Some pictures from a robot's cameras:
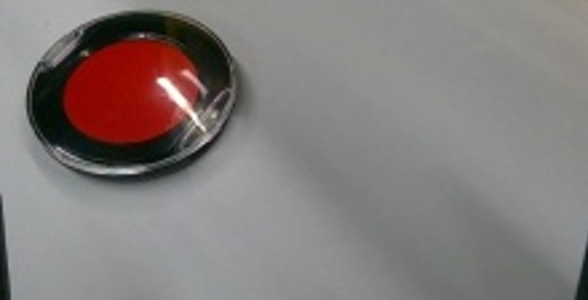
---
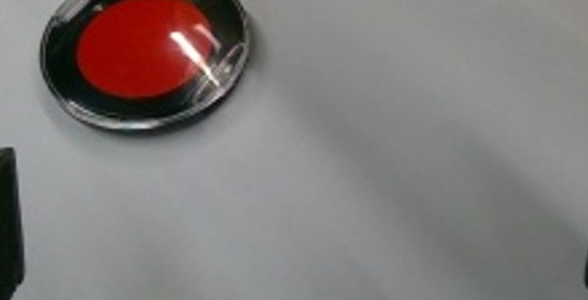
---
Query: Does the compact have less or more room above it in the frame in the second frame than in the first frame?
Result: Less
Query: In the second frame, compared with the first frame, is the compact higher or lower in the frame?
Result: Higher
